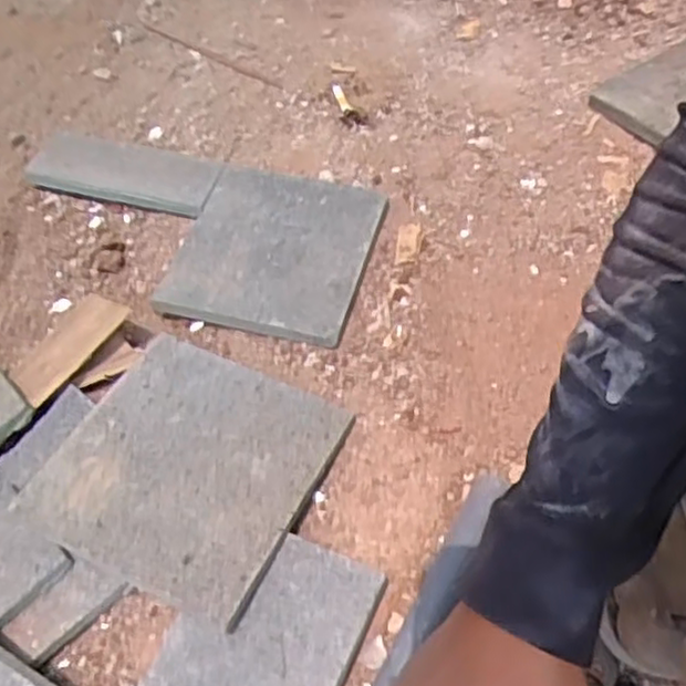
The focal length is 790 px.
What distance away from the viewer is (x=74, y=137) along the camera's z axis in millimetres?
683

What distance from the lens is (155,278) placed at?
60.6 centimetres

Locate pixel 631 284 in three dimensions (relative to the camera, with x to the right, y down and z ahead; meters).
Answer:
(0.104, -0.021, 0.284)

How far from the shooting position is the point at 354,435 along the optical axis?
0.516m

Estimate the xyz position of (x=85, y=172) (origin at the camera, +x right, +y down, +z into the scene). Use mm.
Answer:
(-212, -141, 649)

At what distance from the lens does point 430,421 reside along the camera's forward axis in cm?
51.2

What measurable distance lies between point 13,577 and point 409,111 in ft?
1.617

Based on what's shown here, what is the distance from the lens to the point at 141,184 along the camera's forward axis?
63.6 cm

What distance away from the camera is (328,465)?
0.497 m

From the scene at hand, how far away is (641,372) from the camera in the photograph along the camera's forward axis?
26.7 cm

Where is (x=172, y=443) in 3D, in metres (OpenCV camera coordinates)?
(-0.107, 0.063, 0.494)

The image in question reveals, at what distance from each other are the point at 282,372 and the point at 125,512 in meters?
0.147

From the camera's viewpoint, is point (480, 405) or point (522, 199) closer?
point (480, 405)

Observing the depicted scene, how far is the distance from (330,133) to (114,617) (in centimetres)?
42.8

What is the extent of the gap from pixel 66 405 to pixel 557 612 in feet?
1.209

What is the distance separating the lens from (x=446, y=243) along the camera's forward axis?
612mm

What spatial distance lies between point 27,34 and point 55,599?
1.948ft

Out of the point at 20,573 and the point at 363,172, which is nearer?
the point at 20,573

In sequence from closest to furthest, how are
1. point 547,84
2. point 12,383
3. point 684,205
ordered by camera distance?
point 684,205
point 12,383
point 547,84

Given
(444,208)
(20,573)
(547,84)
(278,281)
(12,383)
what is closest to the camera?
(20,573)

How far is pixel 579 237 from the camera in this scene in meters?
0.605

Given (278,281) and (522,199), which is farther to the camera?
(522,199)

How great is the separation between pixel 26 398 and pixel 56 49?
427mm
